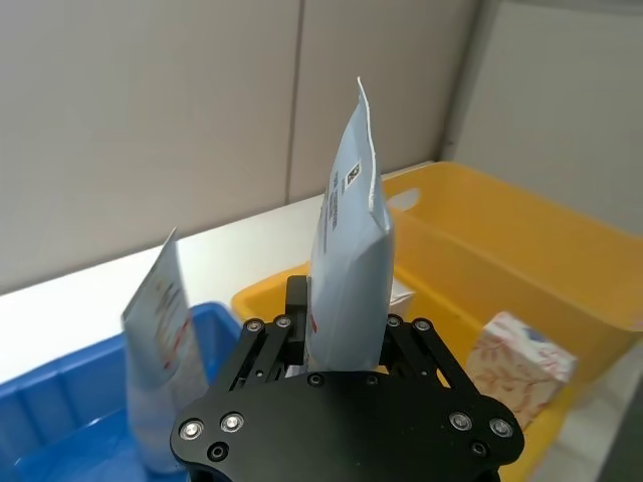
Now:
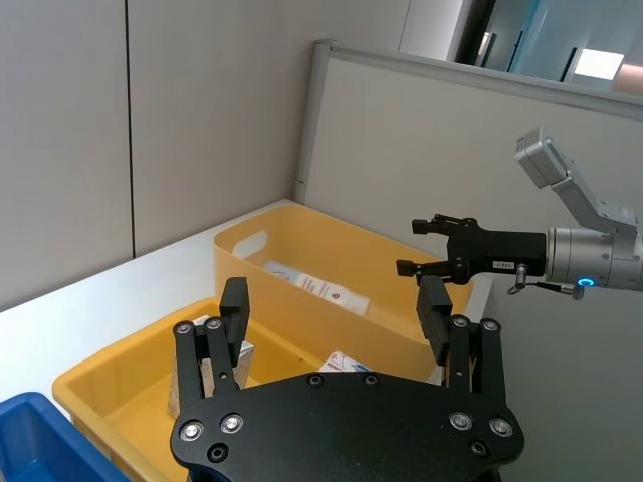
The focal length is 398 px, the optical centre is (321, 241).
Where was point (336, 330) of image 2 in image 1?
[499, 292]
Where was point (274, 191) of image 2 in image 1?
[421, 151]
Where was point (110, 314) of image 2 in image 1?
[268, 250]
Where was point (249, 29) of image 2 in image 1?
out of view
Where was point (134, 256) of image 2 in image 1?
[287, 202]
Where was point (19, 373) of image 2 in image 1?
[199, 288]
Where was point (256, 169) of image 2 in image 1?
[407, 125]
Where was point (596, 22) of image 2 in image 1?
out of view
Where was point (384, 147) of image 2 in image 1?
[558, 103]
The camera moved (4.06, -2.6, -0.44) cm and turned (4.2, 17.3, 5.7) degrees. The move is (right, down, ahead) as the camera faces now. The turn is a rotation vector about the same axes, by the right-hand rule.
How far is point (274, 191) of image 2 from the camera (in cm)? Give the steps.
Match in image 1: (421, 151)
Lens distortion: small
With the camera's turn undone = (421, 151) rotated by (-4.2, -17.3, -5.7) degrees = (291, 180)
Shift in x = 291 - 274 = 17 px
Pixels from centre = 291 - 321 = -30 px
Depth = (focal length * move right - pixels from centre * move ahead) / shift = (398 * 4.06 - (-30) * (-0.44)) / 17 = (1615.88 - 13.2) / 17 = 1602.68 / 17 = 94.3 cm
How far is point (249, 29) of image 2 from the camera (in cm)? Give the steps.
Match in image 1: out of view, so can't triangulate
Depth ~ 62.6 cm
